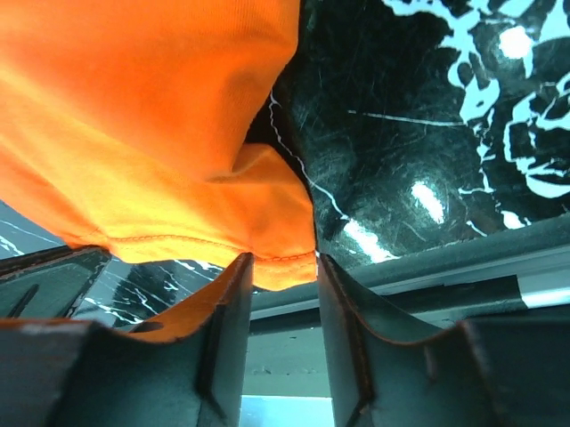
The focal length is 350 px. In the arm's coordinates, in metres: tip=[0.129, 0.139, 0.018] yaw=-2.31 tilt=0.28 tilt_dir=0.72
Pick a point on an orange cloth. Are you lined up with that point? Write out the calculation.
Orange cloth: pixel (131, 100)
Going straight down, the gripper lands at: (287, 254)
Error right in the image: about -0.046 m
Error up in the image: about 0.070 m
Image right, in the arm's axes = (cos(yaw), sin(yaw)) = (cos(-2.31), sin(-2.31)) = (-0.674, -0.739)
Image up, in the arm's axes = (-sin(yaw), cos(yaw)) = (0.739, -0.674)
Move = error right * image right + error up * image up = -0.046 * (-0.674, -0.739) + 0.070 * (0.739, -0.674) = (0.083, -0.013) m
Goal = tip + move = (0.129, 0.139) + (0.083, -0.013) = (0.212, 0.126) m
Distance to move = sqrt(0.083^2 + (-0.013)^2) = 0.084 m
Lined up (within 0.02 m)? 0.084 >= 0.02, so no
